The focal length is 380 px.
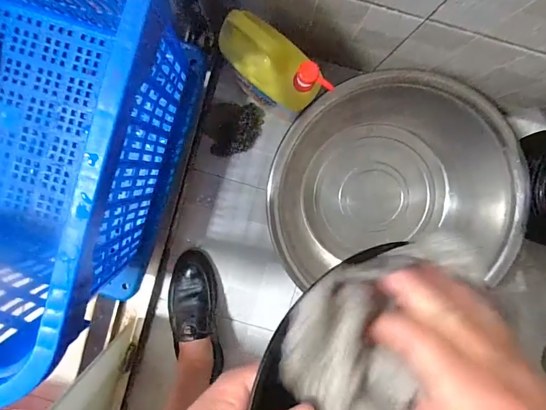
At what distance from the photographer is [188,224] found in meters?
0.817

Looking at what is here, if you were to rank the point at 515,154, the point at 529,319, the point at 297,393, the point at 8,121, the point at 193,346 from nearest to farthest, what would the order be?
the point at 297,393, the point at 8,121, the point at 515,154, the point at 193,346, the point at 529,319

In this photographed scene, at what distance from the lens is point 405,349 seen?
23.4 cm

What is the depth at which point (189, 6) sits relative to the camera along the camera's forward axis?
694 mm

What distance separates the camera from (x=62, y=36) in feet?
2.008

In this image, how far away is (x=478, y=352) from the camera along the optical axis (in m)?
0.217

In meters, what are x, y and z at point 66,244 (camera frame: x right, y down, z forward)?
(-0.169, 0.032, 0.305)

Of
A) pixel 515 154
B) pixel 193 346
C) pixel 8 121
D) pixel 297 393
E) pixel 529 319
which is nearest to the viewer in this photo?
pixel 297 393

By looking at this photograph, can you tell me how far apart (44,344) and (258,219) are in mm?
554

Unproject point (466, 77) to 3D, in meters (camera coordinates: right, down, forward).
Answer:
(0.340, -0.224, 0.689)

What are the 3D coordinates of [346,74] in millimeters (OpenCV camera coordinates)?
(135, -240, 708)

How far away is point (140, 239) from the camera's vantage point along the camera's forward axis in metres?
0.626

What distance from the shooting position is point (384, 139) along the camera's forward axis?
83.3cm

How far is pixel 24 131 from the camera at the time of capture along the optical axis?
0.619 metres

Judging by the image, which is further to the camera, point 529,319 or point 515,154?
point 529,319

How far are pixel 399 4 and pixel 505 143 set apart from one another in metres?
0.348

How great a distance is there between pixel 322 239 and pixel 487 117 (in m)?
0.383

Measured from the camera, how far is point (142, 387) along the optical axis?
0.833m

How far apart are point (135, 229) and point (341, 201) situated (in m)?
0.436

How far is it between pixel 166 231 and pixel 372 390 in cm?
64.5

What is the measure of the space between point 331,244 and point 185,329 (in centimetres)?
35.3

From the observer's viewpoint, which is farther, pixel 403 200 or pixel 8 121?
pixel 403 200

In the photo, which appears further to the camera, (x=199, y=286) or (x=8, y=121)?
(x=199, y=286)
